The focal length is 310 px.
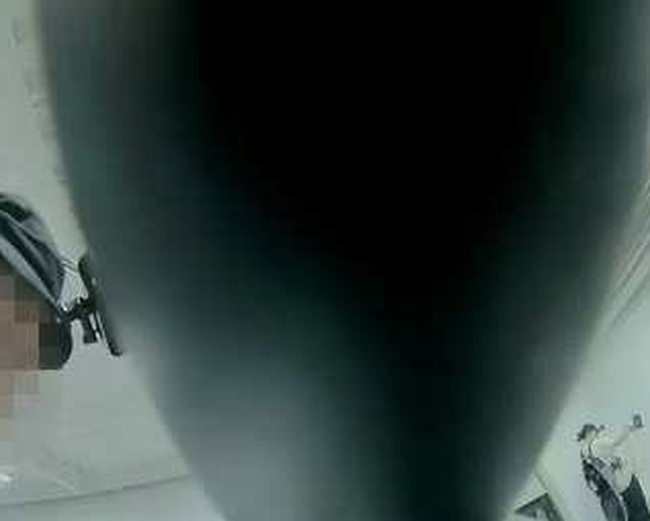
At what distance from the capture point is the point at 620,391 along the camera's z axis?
99.89 inches

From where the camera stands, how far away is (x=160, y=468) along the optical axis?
262.3cm

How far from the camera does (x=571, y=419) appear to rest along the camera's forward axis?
283.0 centimetres

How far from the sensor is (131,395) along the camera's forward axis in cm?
209.0

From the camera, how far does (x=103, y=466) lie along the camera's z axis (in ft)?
8.108

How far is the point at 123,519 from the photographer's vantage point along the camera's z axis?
2.289 metres

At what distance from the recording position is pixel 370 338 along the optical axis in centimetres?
4.6

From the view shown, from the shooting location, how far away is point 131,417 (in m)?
2.214

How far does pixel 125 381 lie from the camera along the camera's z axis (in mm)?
2003
